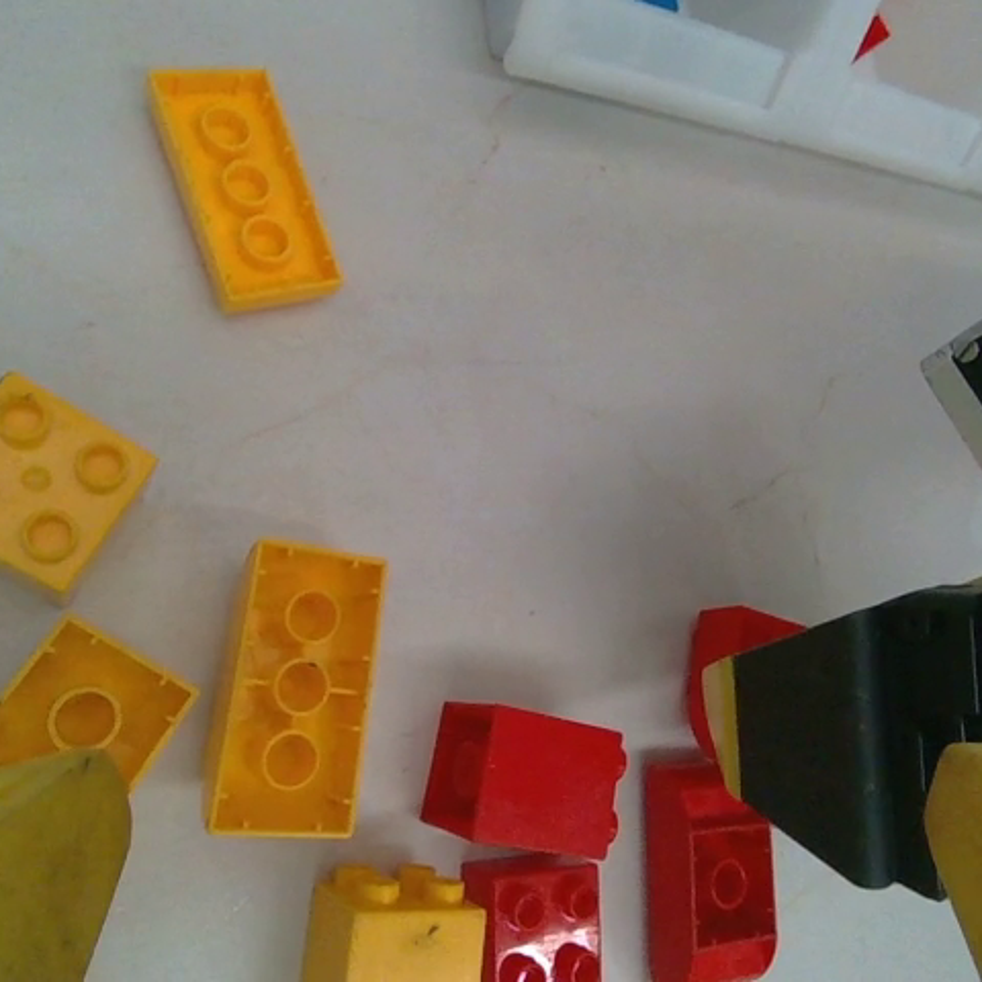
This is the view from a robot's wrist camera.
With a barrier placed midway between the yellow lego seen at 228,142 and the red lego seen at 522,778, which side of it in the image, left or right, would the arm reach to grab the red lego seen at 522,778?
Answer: right
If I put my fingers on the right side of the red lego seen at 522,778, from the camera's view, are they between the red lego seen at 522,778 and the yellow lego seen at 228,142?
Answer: no
